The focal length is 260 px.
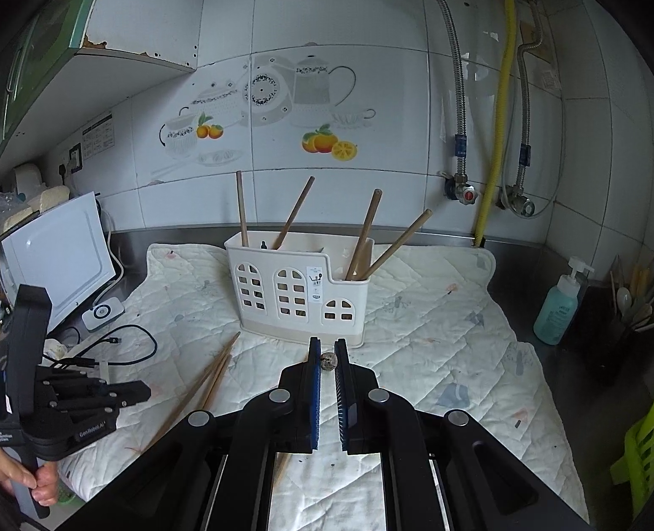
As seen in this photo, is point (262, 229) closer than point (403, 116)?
No

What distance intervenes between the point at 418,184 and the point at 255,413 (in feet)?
1.539

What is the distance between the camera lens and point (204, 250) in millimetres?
514

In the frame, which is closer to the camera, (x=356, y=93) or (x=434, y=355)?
(x=434, y=355)

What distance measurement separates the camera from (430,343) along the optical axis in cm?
35.3

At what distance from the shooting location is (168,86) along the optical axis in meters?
0.388

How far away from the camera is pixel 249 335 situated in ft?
1.220

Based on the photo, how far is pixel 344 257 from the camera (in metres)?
0.359

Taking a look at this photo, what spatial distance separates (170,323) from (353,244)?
33.3cm

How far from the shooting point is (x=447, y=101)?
1.206 feet

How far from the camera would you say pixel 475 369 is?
29.4cm

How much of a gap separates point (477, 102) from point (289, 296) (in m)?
0.482

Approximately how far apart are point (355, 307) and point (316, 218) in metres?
0.234

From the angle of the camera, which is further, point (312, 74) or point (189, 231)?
point (189, 231)

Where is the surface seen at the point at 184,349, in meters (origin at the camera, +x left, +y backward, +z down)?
(0.214, -0.333, 0.124)

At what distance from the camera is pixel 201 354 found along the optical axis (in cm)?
32.8

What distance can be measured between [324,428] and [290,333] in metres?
0.152

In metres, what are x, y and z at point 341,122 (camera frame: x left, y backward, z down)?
(-0.026, -0.414, -0.257)

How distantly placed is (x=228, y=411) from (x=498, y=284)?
55.5 centimetres

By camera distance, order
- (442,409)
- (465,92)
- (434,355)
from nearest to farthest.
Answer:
(442,409)
(434,355)
(465,92)

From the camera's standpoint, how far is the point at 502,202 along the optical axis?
0.420 m

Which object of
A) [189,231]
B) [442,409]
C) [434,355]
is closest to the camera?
[442,409]

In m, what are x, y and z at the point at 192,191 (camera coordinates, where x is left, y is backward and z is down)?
(0.294, -0.499, -0.166)
